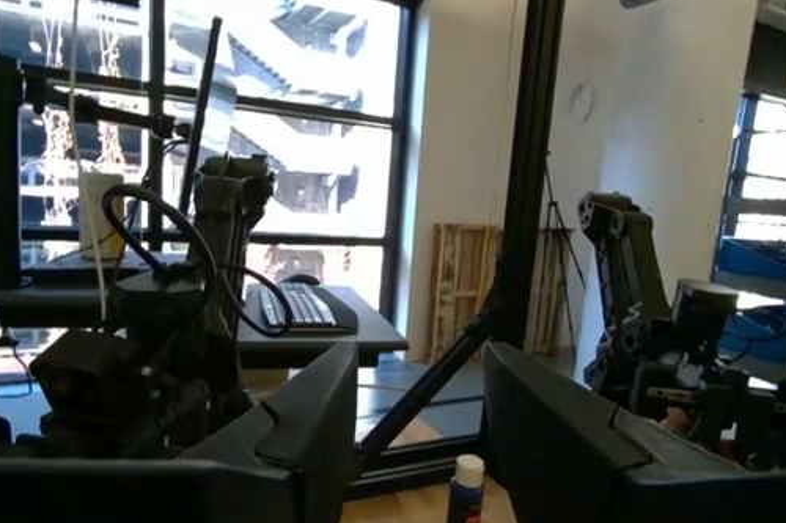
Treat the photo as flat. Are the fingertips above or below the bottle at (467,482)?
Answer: above
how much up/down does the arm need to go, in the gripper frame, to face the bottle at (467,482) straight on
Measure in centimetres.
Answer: 31 down
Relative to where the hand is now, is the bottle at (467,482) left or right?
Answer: right
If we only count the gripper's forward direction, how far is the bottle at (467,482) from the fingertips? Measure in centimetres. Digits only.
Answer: 31
